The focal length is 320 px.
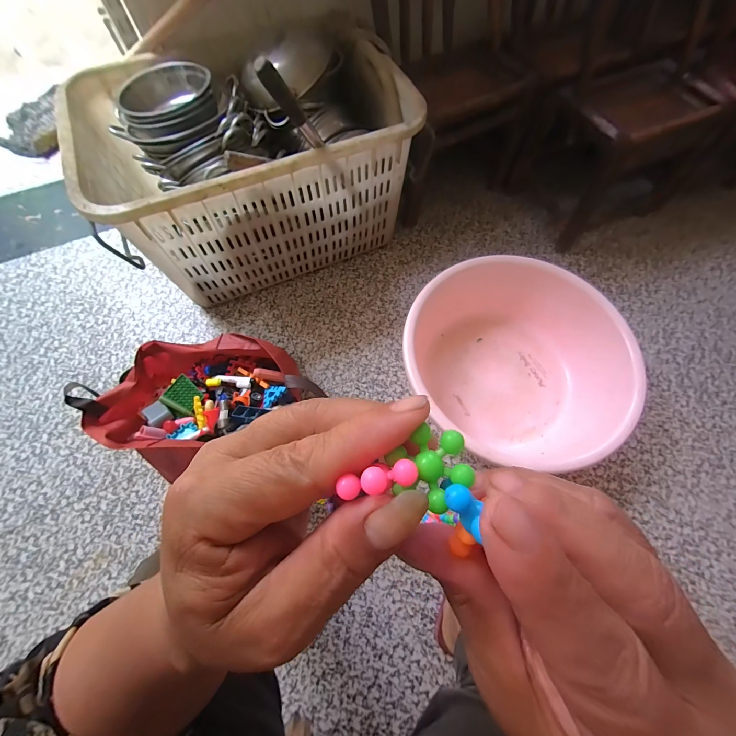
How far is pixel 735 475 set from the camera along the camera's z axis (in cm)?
75.6

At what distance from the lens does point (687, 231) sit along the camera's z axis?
41.79 inches

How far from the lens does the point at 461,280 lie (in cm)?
81.1

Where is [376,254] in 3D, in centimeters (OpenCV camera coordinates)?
(2.5, -35.2, 100.0)

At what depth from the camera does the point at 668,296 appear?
0.959 m

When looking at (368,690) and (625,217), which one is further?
(625,217)

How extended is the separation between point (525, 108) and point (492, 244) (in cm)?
34.5

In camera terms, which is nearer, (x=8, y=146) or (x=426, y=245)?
(x=426, y=245)

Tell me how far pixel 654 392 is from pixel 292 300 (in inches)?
39.41

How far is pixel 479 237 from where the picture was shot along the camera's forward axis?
1.029 metres

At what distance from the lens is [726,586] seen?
2.196ft

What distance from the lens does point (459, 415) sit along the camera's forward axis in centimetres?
79.6

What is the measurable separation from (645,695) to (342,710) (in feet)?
2.520

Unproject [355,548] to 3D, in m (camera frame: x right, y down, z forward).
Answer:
(-0.004, 0.052, 0.093)

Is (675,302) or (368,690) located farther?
(675,302)

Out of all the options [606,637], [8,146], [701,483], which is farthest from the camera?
[8,146]

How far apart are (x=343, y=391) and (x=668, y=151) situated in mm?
1113

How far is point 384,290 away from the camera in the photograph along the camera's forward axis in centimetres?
94.3

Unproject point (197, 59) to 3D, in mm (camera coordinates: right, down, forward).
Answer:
(-426, -772, 806)

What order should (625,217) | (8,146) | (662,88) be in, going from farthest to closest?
(8,146)
(625,217)
(662,88)

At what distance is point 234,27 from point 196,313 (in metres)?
0.718

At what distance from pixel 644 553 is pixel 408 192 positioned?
38.70 inches

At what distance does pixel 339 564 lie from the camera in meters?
0.093
